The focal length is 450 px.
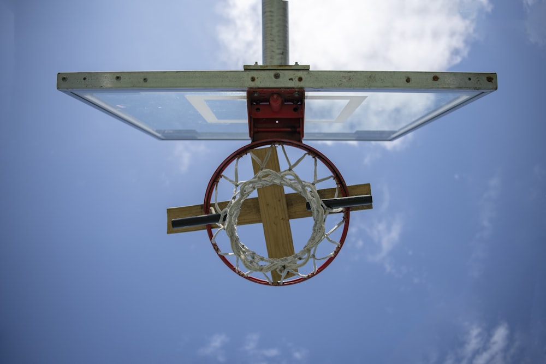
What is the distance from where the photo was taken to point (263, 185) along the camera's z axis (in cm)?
285

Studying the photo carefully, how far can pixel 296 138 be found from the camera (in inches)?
113

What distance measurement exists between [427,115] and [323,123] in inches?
27.4

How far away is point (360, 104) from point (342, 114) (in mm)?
221

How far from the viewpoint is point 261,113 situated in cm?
276

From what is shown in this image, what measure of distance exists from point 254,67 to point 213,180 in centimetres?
82

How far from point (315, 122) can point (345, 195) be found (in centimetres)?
56

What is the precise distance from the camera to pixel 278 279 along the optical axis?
3.28m

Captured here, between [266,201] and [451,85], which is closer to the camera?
[451,85]

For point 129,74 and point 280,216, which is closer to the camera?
point 129,74

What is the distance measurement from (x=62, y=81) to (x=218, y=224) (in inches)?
46.9

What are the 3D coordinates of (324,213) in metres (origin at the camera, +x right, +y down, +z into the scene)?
(0.32, 0.19, 2.84)

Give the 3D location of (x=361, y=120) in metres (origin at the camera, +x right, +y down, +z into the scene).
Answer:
(0.62, -0.43, 3.17)

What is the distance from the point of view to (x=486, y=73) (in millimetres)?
2455

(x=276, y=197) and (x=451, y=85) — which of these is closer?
(x=451, y=85)

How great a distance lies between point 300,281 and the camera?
3094 mm

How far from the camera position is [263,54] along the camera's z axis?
116 inches

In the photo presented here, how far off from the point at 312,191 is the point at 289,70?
82cm

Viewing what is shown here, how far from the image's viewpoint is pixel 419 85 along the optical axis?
244 cm

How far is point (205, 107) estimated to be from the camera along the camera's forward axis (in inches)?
115

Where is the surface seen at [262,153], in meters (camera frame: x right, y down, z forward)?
(-0.07, -0.20, 3.15)
